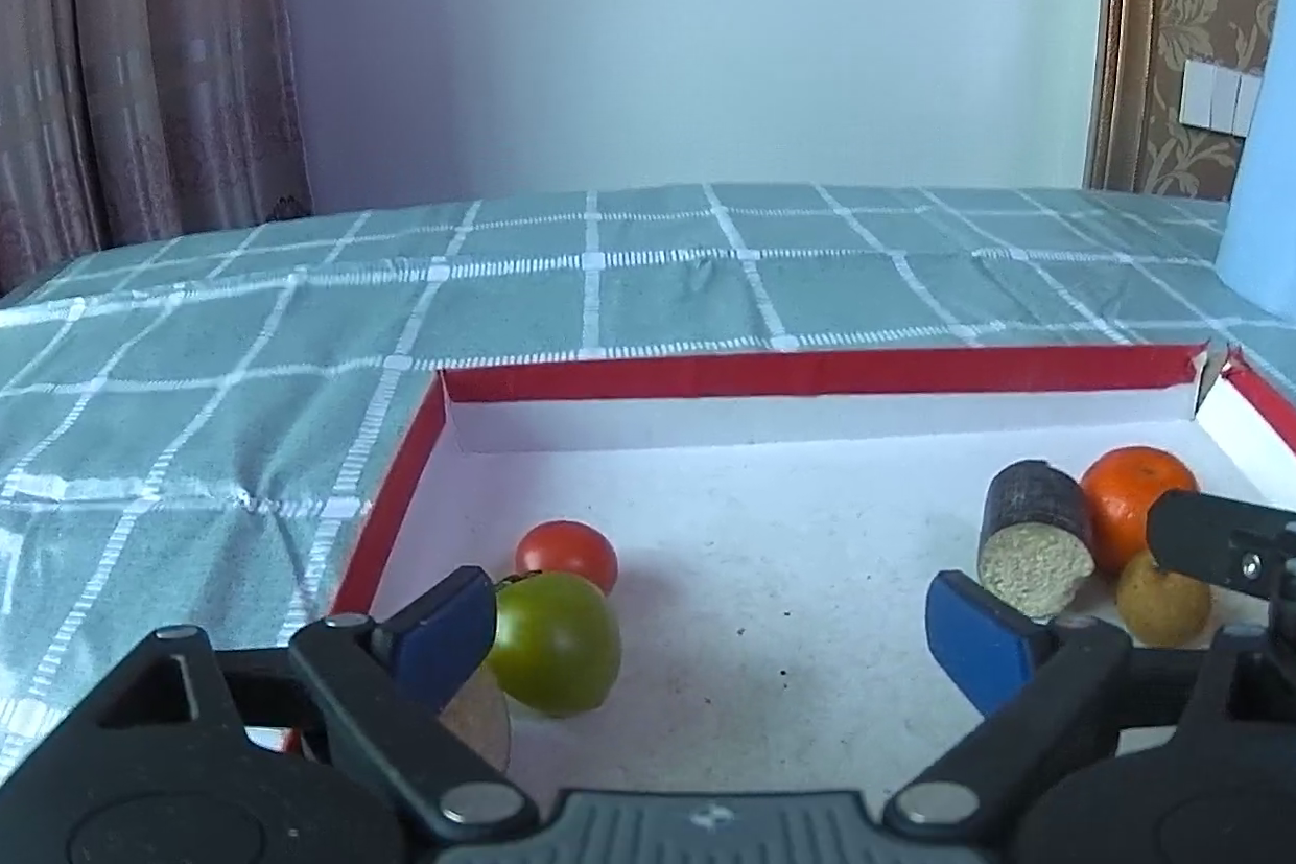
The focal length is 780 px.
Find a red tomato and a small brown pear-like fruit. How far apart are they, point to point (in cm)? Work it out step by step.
Red tomato: pixel (556, 547), depth ≈ 20.1 cm
Small brown pear-like fruit: pixel (1159, 604), depth ≈ 18.5 cm
Offset across the image ≈ 16.7 cm
Depth offset = 20.1 − 18.5 = 1.6 cm
Straight-line distance = √(offset across the image² + depth offset²) = √(16.7² + 1.6²) = 16.8 cm
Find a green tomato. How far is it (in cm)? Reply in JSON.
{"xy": [556, 655], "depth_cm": 16.6}
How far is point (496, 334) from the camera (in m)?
0.369
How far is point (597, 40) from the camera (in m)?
1.027
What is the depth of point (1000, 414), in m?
0.287
